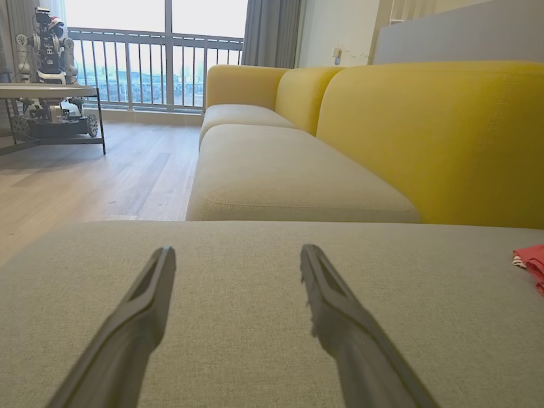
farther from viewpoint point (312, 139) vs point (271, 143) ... Point (312, 139)
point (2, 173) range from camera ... 1.66 metres
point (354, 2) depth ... 2.18 metres
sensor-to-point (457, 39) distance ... 1.27 metres
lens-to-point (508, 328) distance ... 0.34 metres
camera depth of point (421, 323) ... 0.33 metres
